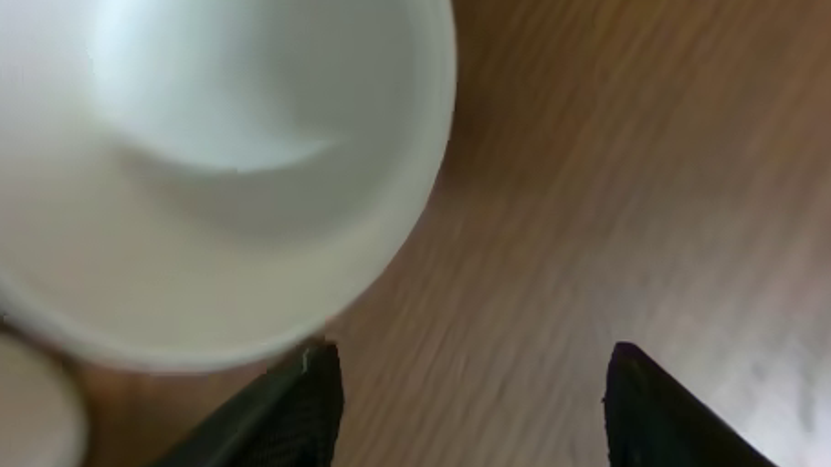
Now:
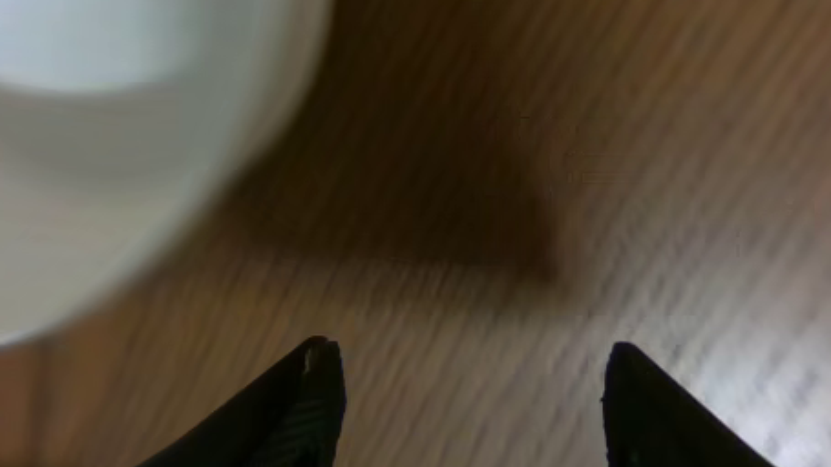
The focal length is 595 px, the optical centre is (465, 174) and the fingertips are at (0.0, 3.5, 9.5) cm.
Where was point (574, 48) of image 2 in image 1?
[562, 40]
